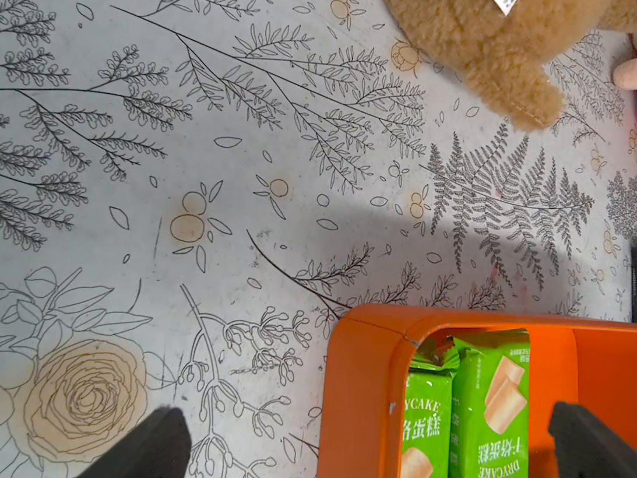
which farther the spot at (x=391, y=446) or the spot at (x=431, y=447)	The spot at (x=431, y=447)
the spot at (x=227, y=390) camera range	17.5 cm
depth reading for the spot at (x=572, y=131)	27.3 cm
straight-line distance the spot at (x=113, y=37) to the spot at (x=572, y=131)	29.5 cm
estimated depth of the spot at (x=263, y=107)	18.4 cm
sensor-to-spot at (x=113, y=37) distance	16.1 cm
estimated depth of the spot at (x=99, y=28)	15.9 cm
